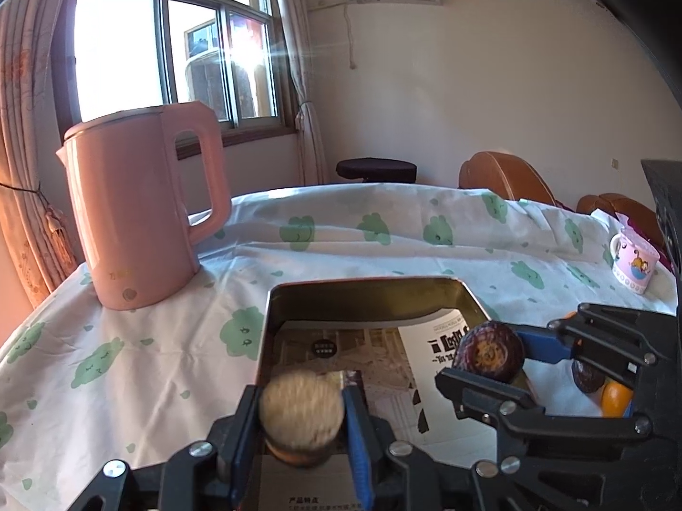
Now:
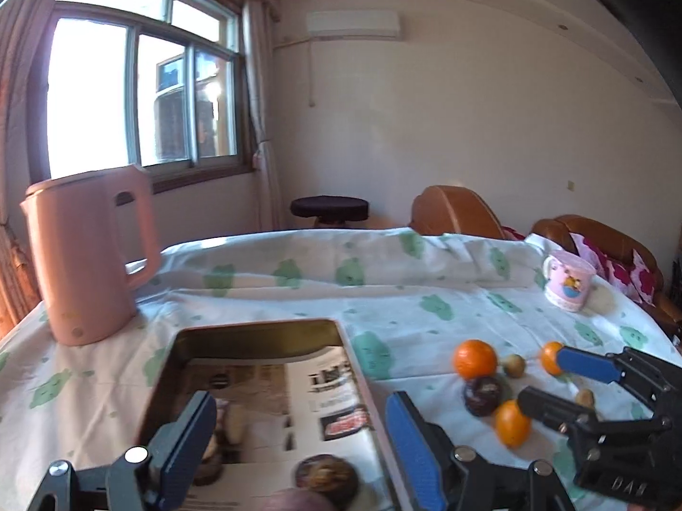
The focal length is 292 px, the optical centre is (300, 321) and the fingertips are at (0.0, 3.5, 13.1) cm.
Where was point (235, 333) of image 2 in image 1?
[340, 290]
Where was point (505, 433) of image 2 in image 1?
[613, 412]
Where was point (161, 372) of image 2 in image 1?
[265, 338]
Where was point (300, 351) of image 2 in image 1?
[412, 313]
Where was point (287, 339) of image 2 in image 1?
[396, 299]
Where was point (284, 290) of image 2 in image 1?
[374, 246]
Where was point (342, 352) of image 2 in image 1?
[462, 316]
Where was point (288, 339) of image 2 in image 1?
[397, 299]
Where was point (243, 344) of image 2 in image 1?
[347, 304]
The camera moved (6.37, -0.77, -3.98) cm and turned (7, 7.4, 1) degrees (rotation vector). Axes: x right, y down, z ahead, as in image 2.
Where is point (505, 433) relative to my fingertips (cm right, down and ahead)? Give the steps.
Same point in image 1: (613, 412)
Lens distortion: too large to triangulate
Depth ≈ 17.0 cm
Right of the camera ≈ 15.7 cm
Down from the camera ≈ 8.6 cm
Offset = (right, down, depth) − fingertips = (15.7, 8.6, 17.0) − (0.0, 3.5, 13.1) = (15.7, 5.1, 3.9) cm
Between the fingers? no
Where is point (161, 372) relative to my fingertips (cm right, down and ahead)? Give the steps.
Same point in image 1: (265, 338)
Lens distortion: too large to triangulate
Depth ≈ 20.2 cm
Right of the camera ≈ -10.6 cm
Down from the camera ≈ 3.9 cm
Offset = (right, down, depth) − fingertips = (-10.6, 3.9, 20.2) − (0.0, 3.5, 13.1) = (-10.6, 0.4, 7.1) cm
Between the fingers? no
